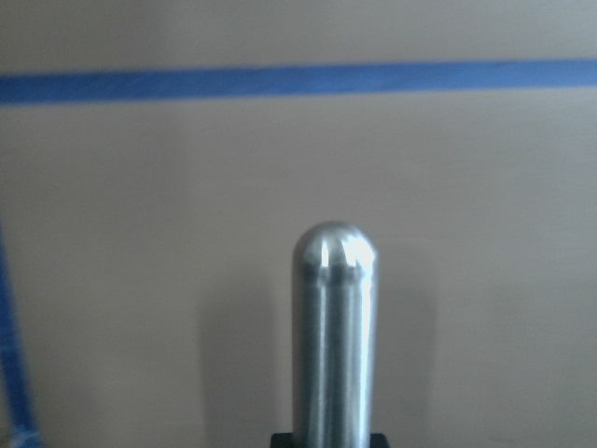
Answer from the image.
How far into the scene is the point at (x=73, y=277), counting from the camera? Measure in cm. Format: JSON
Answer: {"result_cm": 16.2}
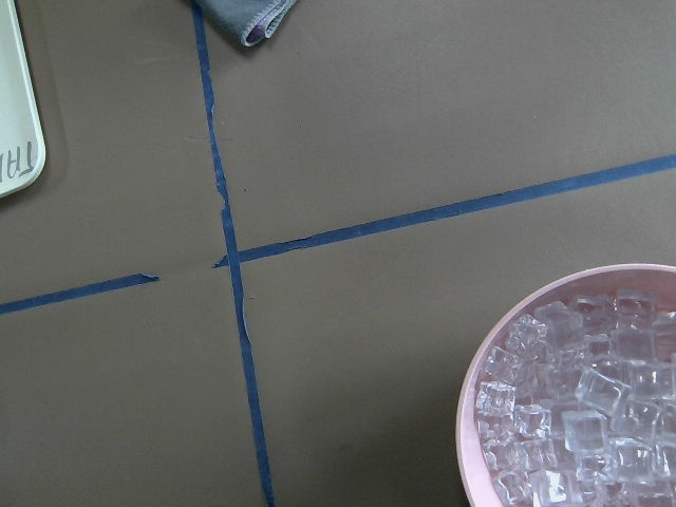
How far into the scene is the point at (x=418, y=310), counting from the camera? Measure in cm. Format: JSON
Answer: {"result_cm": 39.4}
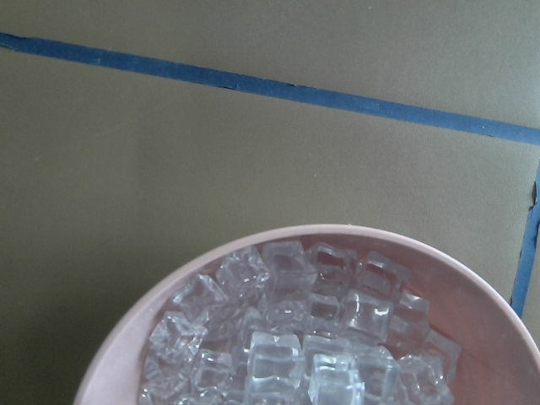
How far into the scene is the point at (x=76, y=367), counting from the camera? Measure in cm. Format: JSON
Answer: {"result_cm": 24.5}
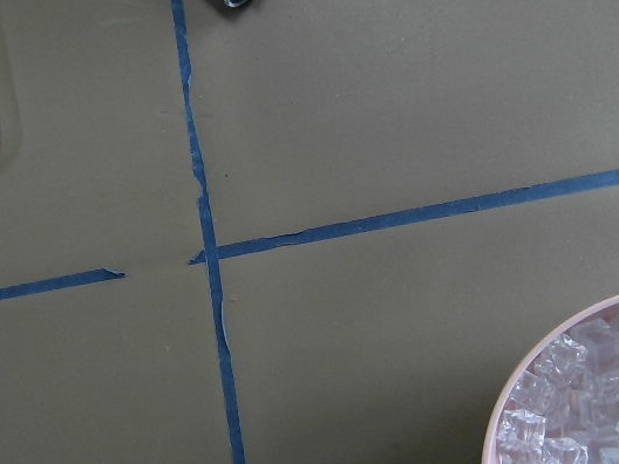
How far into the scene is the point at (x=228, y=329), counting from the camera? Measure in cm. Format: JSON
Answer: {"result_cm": 40.6}
